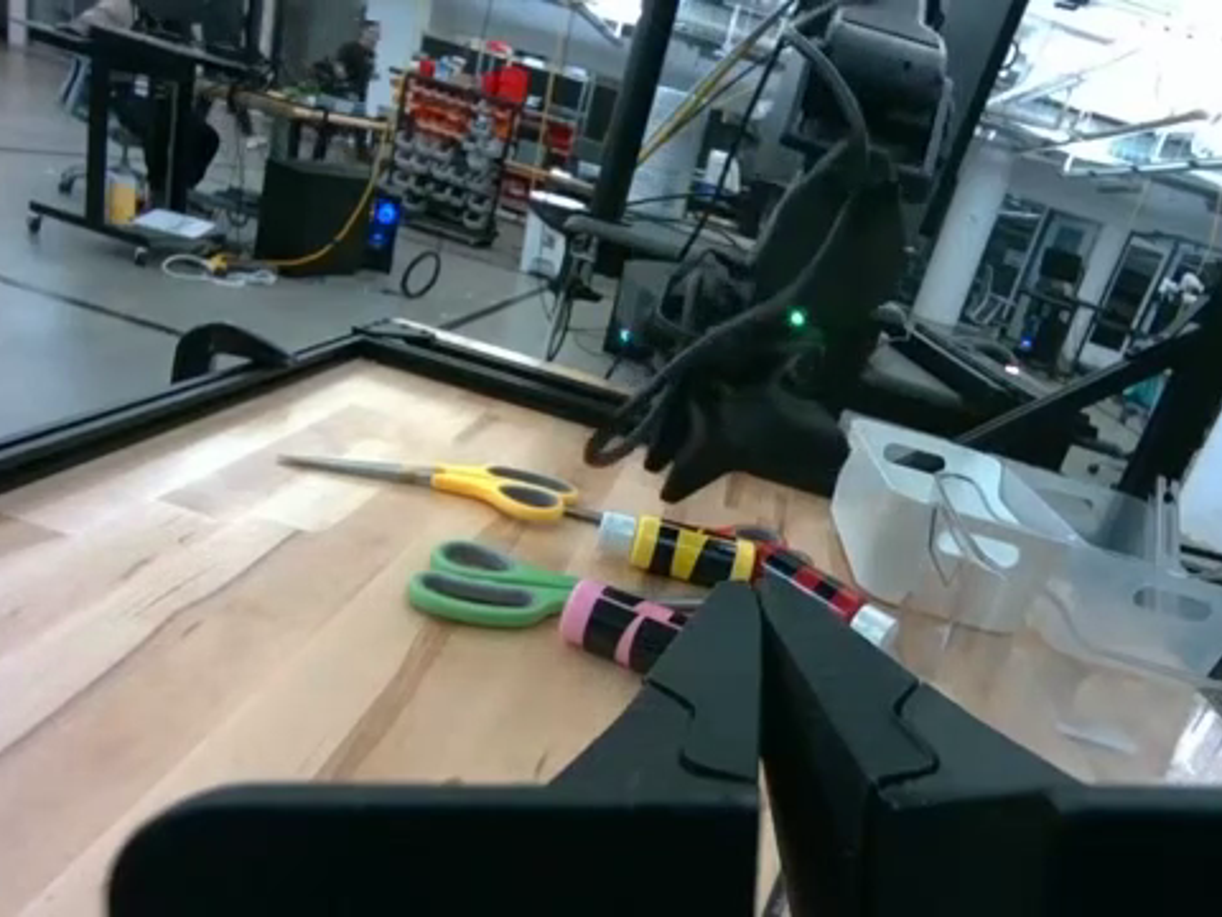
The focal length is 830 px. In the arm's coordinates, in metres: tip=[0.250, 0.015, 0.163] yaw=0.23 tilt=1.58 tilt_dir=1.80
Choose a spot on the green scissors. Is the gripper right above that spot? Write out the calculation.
Green scissors: pixel (479, 587)
Going straight down, the gripper lands: below the image
Error right in the image ~ -0.072 m
Error up in the image ~ 0.284 m
Image right, in the arm's axes = (cos(yaw), sin(yaw)) = (cos(0.23), sin(0.23)) = (0.974, 0.228)
Image up, in the arm's axes = (-sin(yaw), cos(yaw)) = (-0.228, 0.974)
Move = error right * image right + error up * image up = -0.072 * (0.974, 0.228) + 0.284 * (-0.228, 0.974) = (-0.135, 0.260) m
Goal = tip + move = (0.250, 0.015) + (-0.135, 0.260) = (0.115, 0.275) m
Length of the move = sqrt((-0.135)**2 + 0.260**2) = 0.293 m
Lined up (within 0.02 m)? 0.293 >= 0.02, so no
